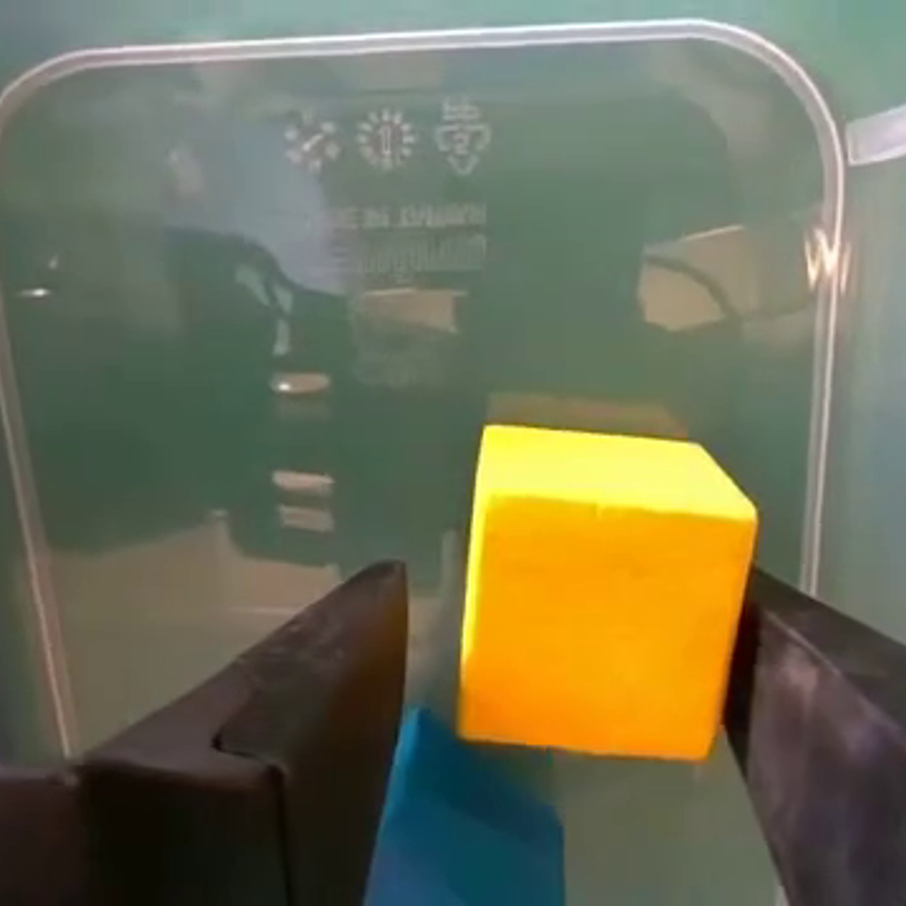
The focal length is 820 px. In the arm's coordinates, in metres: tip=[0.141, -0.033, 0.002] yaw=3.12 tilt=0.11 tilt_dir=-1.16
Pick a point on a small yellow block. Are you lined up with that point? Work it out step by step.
Small yellow block: pixel (612, 537)
Where the gripper would land: (566, 602)
Gap right in the image ~ 0.005 m
Gap up in the image ~ 0.015 m
Image right, in the arm's axes = (cos(yaw), sin(yaw)) = (cos(3.12), sin(3.12)) = (-1.000, 0.022)
Image up, in the arm's axes = (-sin(yaw), cos(yaw)) = (-0.022, -1.000)
Move = gap right * image right + gap up * image up = 0.005 * (-1.000, 0.022) + 0.015 * (-0.022, -1.000) = (-0.005, -0.015) m
Target = tip + move = (0.141, -0.033) + (-0.005, -0.015) = (0.136, -0.048) m
Distance to move = sqrt((-0.005)**2 + (-0.015)**2) = 0.016 m
Lined up (within 0.02 m)? 0.016 < 0.02, so yes
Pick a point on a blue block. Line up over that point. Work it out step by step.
Blue block: pixel (471, 834)
Where the gripper would land: (566, 602)
Gap right in the image ~ -0.012 m
Gap up in the image ~ -0.034 m
Image right, in the arm's axes = (cos(yaw), sin(yaw)) = (cos(3.12), sin(3.12)) = (-1.000, 0.022)
Image up, in the arm's axes = (-sin(yaw), cos(yaw)) = (-0.022, -1.000)
Move = gap right * image right + gap up * image up = -0.012 * (-1.000, 0.022) + (-0.034) * (-0.022, -1.000) = (0.013, 0.034) m
Target = tip + move = (0.141, -0.033) + (0.013, 0.034) = (0.154, 0.001) m
Distance to move = sqrt(0.013**2 + 0.034**2) = 0.036 m
Lined up before moving (within 0.02 m)? 0.036 >= 0.02, so no
